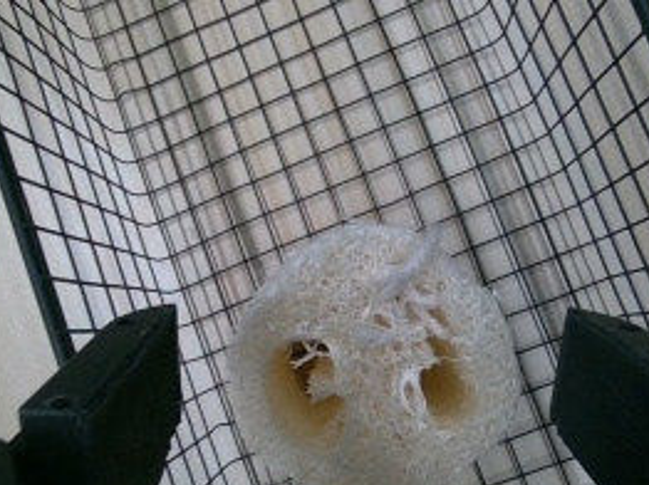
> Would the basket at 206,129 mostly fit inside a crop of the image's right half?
no
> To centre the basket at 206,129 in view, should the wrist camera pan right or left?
left
